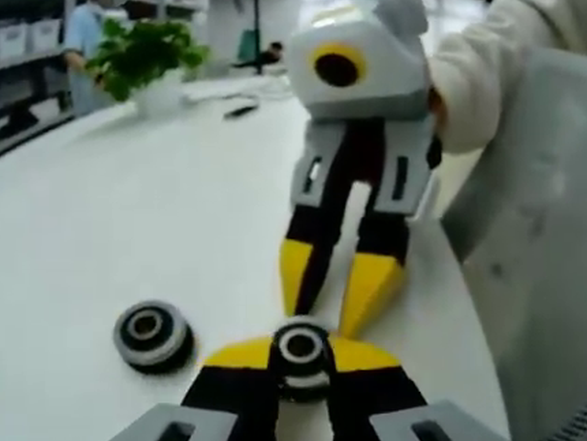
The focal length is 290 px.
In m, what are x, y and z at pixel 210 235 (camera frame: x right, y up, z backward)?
(-0.068, -0.013, -0.233)

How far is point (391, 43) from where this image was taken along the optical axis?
114 mm

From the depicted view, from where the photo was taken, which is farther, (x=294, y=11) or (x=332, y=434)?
(x=294, y=11)

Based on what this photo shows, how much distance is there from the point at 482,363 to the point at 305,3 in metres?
5.453

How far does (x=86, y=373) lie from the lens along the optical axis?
11.6cm

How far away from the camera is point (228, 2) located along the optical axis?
3.862 meters

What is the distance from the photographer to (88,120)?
2.736 feet

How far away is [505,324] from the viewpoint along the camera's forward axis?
14.8 centimetres

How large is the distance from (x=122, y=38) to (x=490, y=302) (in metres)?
0.905

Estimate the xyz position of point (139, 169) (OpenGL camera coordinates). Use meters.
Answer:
(-0.217, 0.068, -0.366)

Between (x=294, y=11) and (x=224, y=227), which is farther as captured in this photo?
(x=294, y=11)

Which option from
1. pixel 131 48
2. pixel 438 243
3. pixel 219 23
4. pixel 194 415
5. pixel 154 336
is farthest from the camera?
pixel 219 23

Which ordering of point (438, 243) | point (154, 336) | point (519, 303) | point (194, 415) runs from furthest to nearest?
point (438, 243), point (519, 303), point (154, 336), point (194, 415)

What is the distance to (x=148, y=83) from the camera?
2.079 feet

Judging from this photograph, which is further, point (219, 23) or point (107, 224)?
point (219, 23)

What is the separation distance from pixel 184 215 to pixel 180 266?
0.075 meters

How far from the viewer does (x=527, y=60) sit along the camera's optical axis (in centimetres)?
17.1

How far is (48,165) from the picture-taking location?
42.9cm

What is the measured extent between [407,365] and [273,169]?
0.880ft

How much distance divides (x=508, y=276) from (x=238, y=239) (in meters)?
0.209

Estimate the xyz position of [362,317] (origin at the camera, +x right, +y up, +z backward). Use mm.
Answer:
(33, -47, -132)

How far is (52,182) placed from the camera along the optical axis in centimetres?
35.1

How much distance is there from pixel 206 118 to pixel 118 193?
37.9 centimetres
